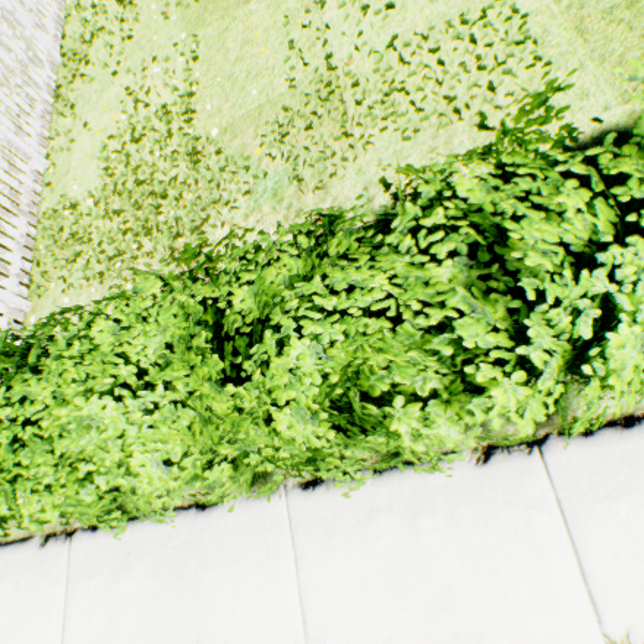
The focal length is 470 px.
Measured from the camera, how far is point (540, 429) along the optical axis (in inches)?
123

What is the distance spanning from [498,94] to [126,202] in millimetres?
4295

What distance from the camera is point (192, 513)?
147 inches

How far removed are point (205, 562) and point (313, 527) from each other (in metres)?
0.95

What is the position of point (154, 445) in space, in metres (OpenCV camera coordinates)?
(-0.84, 0.61, 2.23)

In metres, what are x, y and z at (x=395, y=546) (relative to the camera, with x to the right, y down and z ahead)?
(0.48, 1.51, 3.15)

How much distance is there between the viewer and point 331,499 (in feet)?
11.2

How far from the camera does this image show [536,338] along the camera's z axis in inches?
70.2

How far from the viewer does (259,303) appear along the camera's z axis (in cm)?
233

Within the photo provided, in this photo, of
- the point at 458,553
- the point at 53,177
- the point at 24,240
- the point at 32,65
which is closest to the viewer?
the point at 458,553

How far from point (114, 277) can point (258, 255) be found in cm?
356

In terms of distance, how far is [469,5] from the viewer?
495cm

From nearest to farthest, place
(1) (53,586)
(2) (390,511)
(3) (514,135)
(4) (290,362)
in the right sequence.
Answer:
(4) (290,362)
(3) (514,135)
(2) (390,511)
(1) (53,586)

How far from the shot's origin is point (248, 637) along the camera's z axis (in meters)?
3.23

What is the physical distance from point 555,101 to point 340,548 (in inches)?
156

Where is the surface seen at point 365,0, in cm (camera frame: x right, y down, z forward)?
(46, -366, 558)

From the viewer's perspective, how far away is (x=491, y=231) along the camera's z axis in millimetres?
2013

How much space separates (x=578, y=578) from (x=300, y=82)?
527cm

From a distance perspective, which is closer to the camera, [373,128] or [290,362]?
[290,362]

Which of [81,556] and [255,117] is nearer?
[81,556]

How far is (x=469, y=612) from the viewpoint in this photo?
113 inches

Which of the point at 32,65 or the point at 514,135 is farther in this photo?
the point at 32,65

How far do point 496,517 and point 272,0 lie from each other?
21.6 ft
